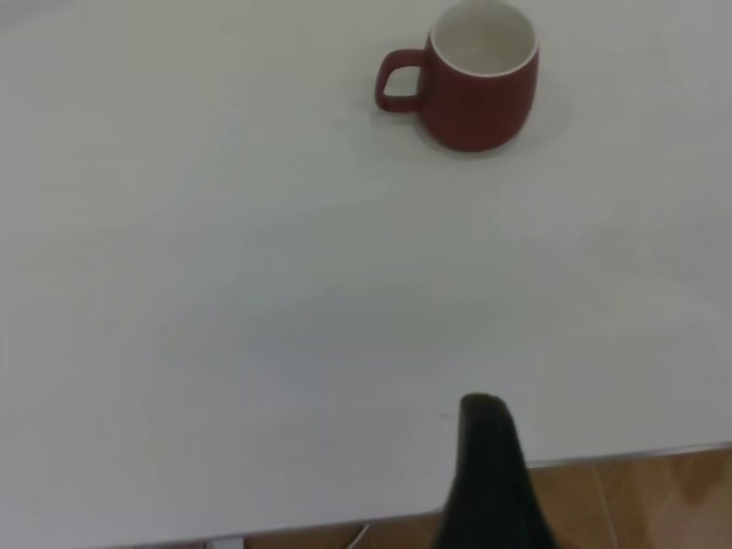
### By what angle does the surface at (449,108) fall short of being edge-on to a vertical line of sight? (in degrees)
1

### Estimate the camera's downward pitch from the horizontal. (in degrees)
62

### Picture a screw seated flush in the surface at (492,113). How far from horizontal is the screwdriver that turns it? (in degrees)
1

